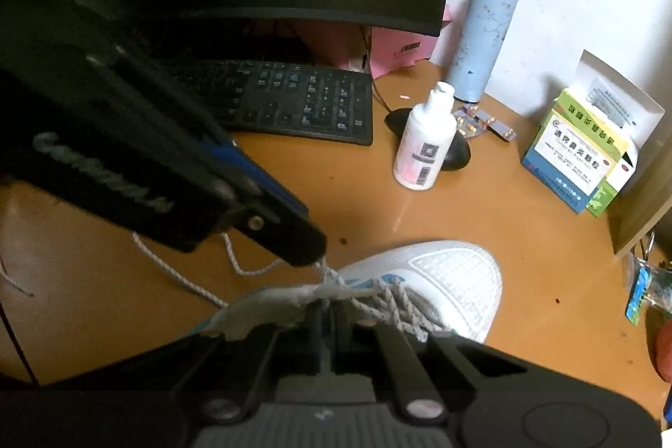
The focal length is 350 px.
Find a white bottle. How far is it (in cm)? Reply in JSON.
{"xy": [431, 123], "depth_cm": 28.4}
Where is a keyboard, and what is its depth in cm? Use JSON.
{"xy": [281, 98], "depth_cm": 38.2}
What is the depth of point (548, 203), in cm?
35.7
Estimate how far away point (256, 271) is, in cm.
26.4
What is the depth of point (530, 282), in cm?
28.5
